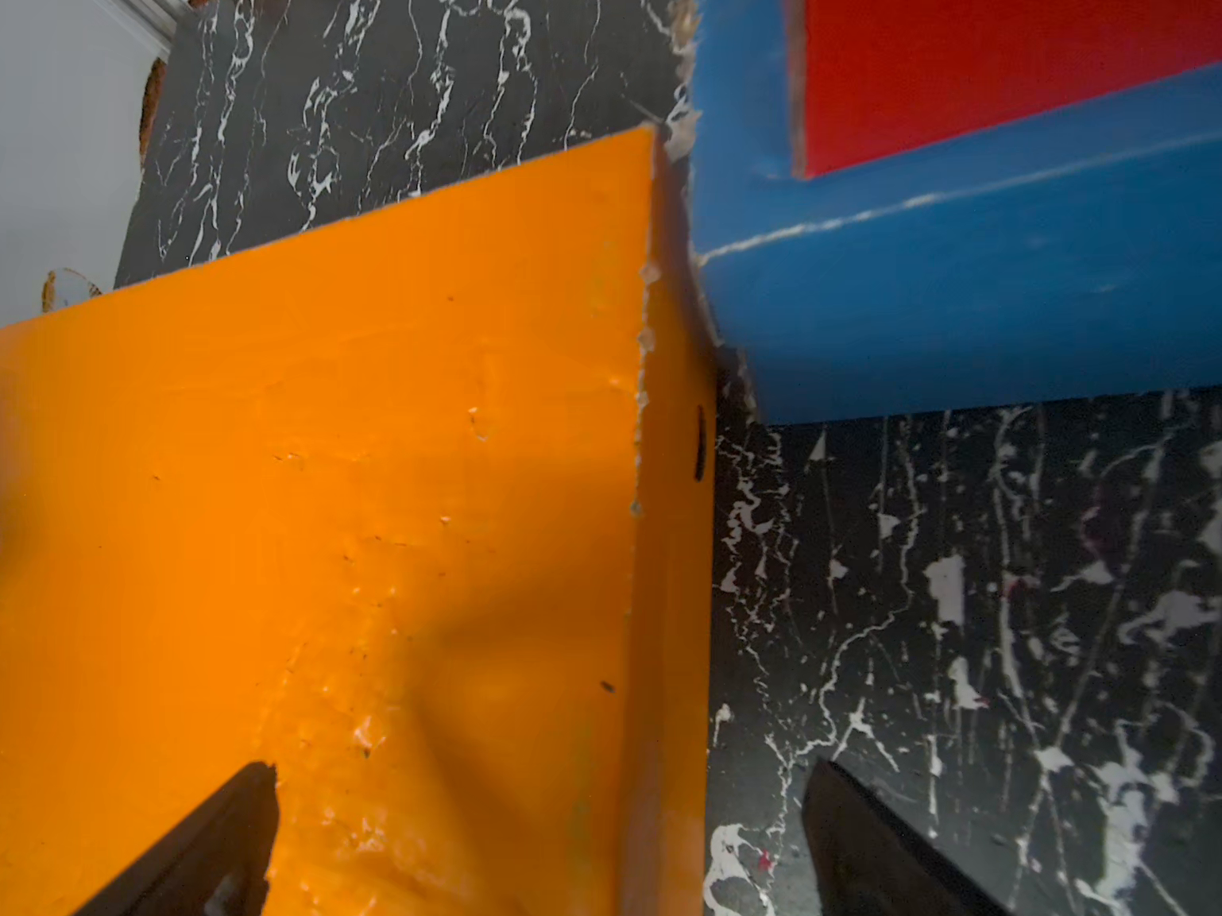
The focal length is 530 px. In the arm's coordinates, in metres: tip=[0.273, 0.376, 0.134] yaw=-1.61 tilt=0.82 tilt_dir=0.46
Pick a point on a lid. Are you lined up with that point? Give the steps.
Lid: at (380, 497)
Where the gripper would land if lowered vertically: (561, 778)
Gap right in the image ≈ -0.047 m
Gap up in the image ≈ 0.054 m
Image right, in the arm's axes = (cos(yaw), sin(yaw)) = (cos(-1.61), sin(-1.61)) = (-0.039, -0.999)
Image up, in the arm's axes = (-sin(yaw), cos(yaw)) = (0.999, -0.039)
Move = gap right × image right + gap up × image up = -0.047 × (-0.039, -0.999) + 0.054 × (0.999, -0.039) = (0.056, 0.045) m
Target = tip + move = (0.273, 0.376) + (0.056, 0.045) = (0.329, 0.421) m
Distance to move = √(0.056² + 0.045²) = 0.072 m
Lined up (within 0.02 m)? 0.072 ≥ 0.02, so no
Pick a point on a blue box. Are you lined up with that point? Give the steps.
Blue box: at (960, 312)
Where the gripper would land if lowered vertically: (561, 778)
Gap right in the image ≈ 0.080 m
Gap up in the image ≈ 0.090 m
Image right, in the arm's axes = (cos(yaw), sin(yaw)) = (cos(-1.61), sin(-1.61)) = (-0.039, -0.999)
Image up, in the arm's axes = (-sin(yaw), cos(yaw)) = (0.999, -0.039)
Move = gap right × image right + gap up × image up = 0.080 × (-0.039, -0.999) + 0.090 × (0.999, -0.039) = (0.087, -0.083) m
Target = tip + move = (0.273, 0.376) + (0.087, -0.083) = (0.360, 0.293) m
Distance to move = √(0.087² + (-0.083)²) = 0.120 m
Lined up (within 0.02 m)? 0.120 ≥ 0.02, so no
